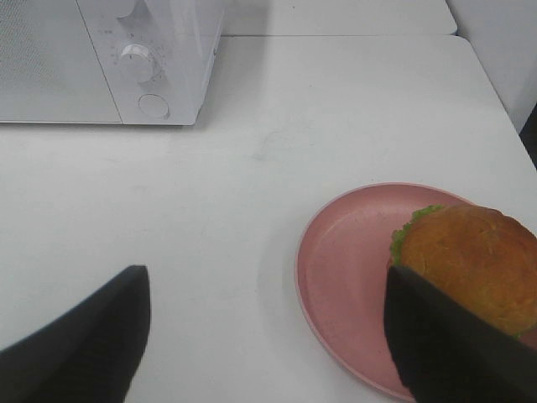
Q: Would the burger need a longer hook than the round button at (x=153, y=105) to pull it in to the camera?
A: no
Q: From the camera's view, which way would the round button at (x=153, y=105) have to be slid to move it toward the gripper, left or right?
A: right
Q: Cutting a taut straight cable from the camera to each object, which object, the round button at (x=153, y=105) or the burger, gets the longer cable?
A: the round button
Q: If the arm picks up objects in order from the left of the image to the right, which does it grab first, the round button at (x=153, y=105) or the burger?
A: the round button
Q: Viewed upside down, would the round button at (x=153, y=105) look higher in the photo than the burger?
A: no
